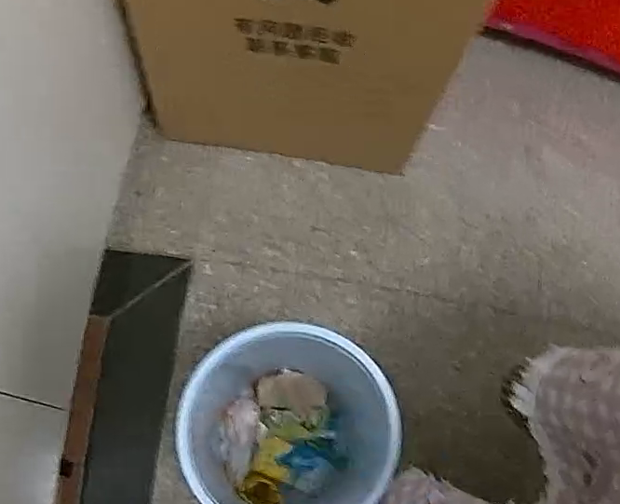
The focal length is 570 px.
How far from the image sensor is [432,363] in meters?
0.890

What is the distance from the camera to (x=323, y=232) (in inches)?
37.56

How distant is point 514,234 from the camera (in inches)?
38.79

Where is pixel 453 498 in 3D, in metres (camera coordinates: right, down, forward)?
(0.132, 0.218, 0.471)

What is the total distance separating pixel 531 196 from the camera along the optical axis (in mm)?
1017

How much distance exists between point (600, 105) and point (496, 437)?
30.00 inches

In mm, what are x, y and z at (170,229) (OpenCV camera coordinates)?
(-229, -42, 937)

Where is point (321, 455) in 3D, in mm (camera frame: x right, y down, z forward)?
(17, 282, 764)

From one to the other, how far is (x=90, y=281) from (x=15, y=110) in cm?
34.8

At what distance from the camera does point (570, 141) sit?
3.522ft

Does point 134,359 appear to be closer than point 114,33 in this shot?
No

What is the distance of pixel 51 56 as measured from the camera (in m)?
0.553

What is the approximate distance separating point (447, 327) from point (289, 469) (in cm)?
35.0

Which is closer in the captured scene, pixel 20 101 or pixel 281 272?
pixel 20 101

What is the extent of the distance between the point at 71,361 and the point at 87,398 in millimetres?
101

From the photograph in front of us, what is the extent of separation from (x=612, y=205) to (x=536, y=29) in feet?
1.245

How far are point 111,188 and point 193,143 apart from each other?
211 millimetres

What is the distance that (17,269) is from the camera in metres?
0.557

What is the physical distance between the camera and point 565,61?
3.765 ft

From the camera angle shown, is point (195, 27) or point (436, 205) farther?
point (436, 205)

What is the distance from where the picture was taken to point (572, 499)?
0.471 metres

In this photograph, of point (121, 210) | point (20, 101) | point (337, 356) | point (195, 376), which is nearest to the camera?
point (20, 101)

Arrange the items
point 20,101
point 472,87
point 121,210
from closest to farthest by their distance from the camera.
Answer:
1. point 20,101
2. point 121,210
3. point 472,87
